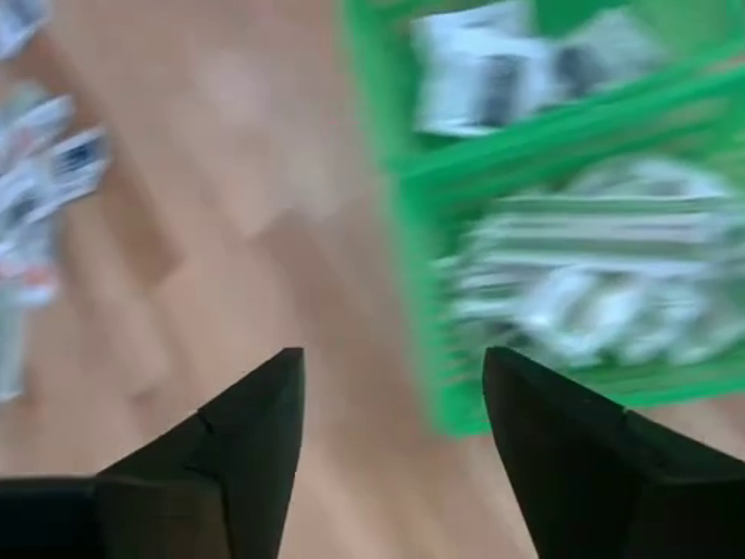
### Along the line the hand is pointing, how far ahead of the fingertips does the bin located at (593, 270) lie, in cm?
9.0

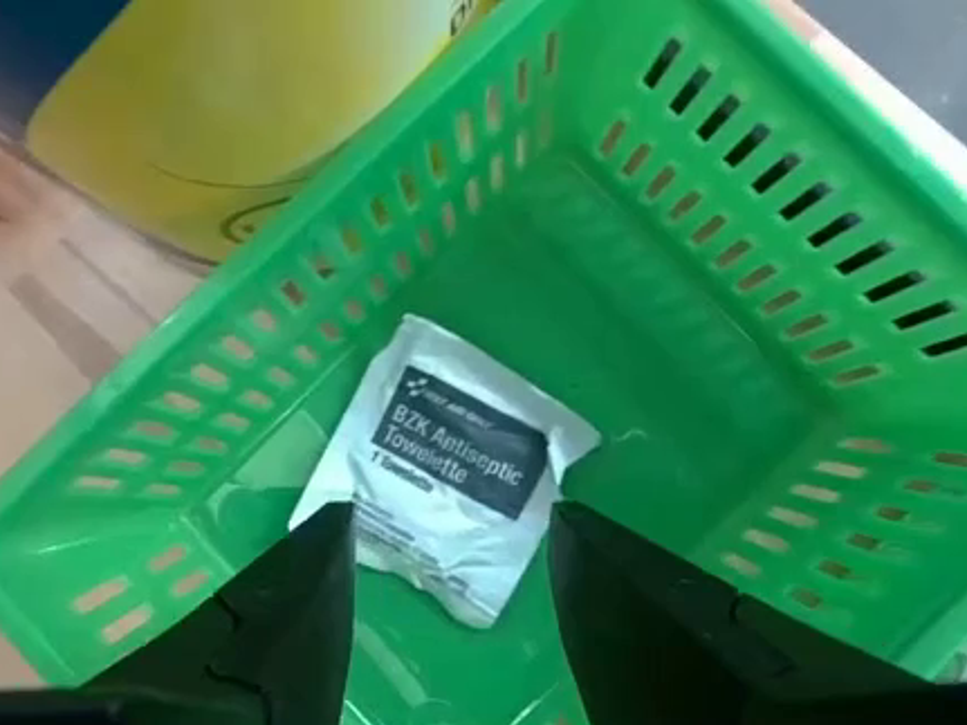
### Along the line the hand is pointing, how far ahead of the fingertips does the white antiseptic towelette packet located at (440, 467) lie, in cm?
4.9

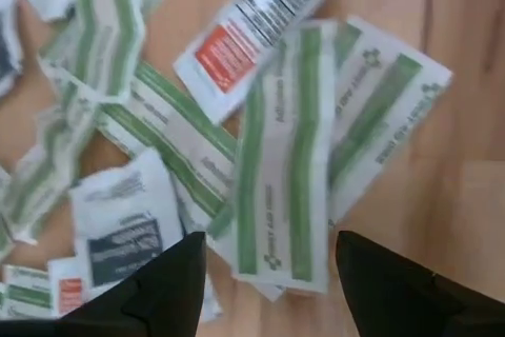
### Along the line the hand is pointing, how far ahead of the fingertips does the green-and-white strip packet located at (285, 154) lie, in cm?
1.8

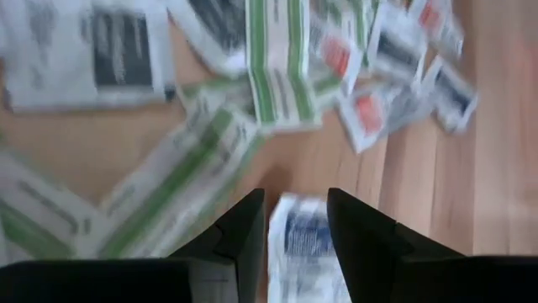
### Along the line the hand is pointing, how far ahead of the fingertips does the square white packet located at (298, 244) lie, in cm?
1.0

